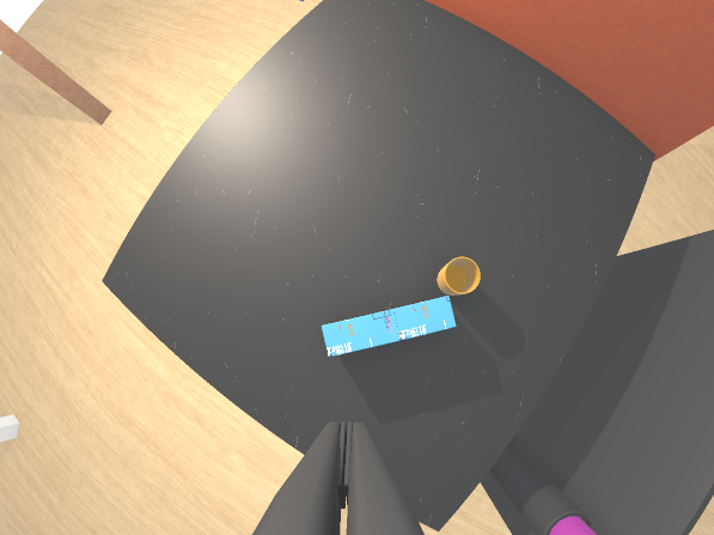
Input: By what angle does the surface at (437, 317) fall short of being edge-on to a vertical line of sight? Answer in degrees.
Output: about 90°
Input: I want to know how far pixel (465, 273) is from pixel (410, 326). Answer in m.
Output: about 0.13 meters
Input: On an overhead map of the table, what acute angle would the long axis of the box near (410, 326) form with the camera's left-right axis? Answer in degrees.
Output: about 13°
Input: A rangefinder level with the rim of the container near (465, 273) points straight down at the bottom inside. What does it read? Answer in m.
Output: about 0.07 meters
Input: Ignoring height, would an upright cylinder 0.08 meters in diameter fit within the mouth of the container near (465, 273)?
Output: no
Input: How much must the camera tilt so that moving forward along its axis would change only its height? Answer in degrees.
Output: about 8°
